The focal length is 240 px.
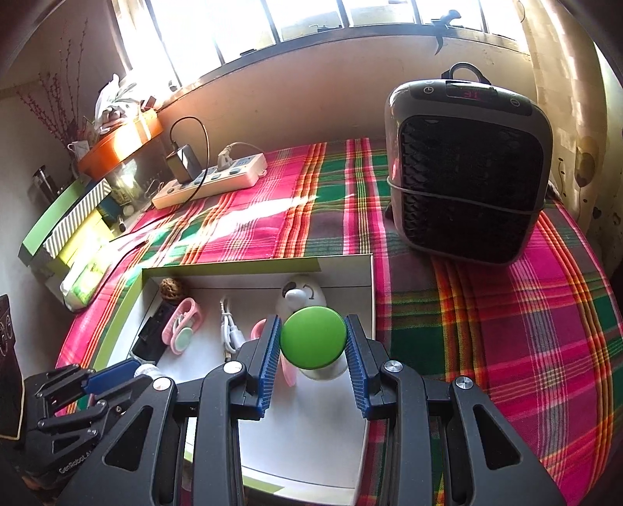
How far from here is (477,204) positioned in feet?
0.390

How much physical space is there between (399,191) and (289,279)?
103 millimetres

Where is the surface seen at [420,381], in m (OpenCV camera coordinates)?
(0.038, 0.041, 0.068)

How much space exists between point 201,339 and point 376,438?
0.154m

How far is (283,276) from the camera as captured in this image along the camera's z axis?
18.2 centimetres

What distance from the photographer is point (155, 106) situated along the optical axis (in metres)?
0.427

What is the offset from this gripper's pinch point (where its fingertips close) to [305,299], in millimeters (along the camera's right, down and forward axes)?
(-4, -11, 26)

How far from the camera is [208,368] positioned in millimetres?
161

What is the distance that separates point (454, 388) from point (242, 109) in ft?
1.879

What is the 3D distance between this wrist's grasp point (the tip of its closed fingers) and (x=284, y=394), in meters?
0.053

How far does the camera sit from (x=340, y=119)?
418mm

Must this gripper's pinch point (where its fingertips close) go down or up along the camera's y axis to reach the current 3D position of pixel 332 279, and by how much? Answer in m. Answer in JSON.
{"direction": "up", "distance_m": 0.023}

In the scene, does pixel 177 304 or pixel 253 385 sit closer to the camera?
pixel 253 385

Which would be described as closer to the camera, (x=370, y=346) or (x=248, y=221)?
(x=370, y=346)

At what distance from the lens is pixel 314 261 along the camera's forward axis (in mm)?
165

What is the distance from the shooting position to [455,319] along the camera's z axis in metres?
0.139

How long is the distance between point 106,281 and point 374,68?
608mm

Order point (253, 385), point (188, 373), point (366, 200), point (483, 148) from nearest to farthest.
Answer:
1. point (253, 385)
2. point (483, 148)
3. point (188, 373)
4. point (366, 200)

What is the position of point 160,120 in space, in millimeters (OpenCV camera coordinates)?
(-397, -374, 464)

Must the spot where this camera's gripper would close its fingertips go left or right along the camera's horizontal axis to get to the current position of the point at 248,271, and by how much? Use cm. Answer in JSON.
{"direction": "left", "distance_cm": 4.9}

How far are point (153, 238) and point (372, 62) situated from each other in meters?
0.497

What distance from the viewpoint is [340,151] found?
36.2 cm

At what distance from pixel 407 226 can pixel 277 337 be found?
0.402 ft

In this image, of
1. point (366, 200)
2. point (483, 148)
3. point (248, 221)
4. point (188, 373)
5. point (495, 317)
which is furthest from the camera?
point (248, 221)

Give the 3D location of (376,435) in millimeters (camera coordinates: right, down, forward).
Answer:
(39, 100, 107)

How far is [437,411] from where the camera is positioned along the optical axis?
63 millimetres

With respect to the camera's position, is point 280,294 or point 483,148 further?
point 280,294
